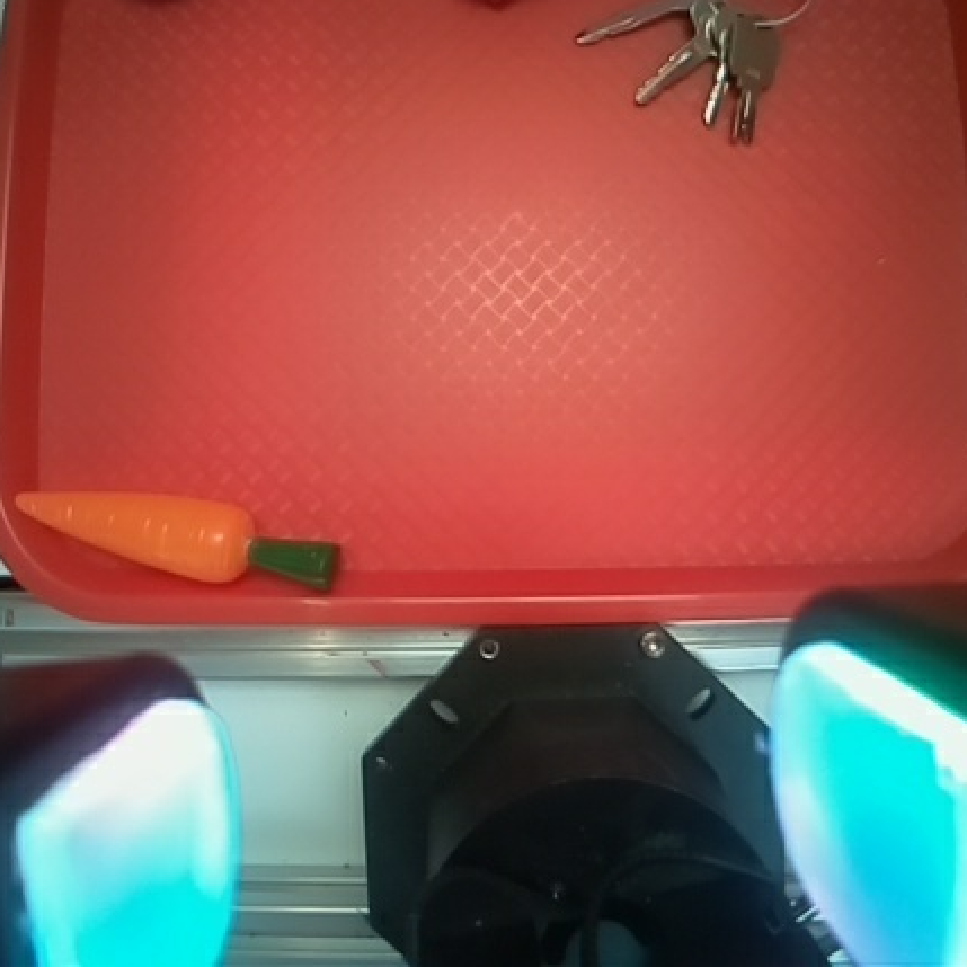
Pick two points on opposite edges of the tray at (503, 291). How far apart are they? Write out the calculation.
Actual size ≈ 25.2 cm
Edges: (513, 1), (513, 618)
Apparent size = 618 - 1 = 617 px
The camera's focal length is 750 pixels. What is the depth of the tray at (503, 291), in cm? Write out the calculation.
Depth = focal length × actual size / apparent size = 750 × 25.2 / 617 = 30.6 cm
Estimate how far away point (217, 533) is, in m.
0.274
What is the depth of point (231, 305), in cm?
29.8
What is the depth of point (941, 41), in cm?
30.5
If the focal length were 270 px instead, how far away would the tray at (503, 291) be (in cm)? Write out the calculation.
Depth = focal length × actual size / apparent size = 270 × 25.2 / 617 = 11.0 cm
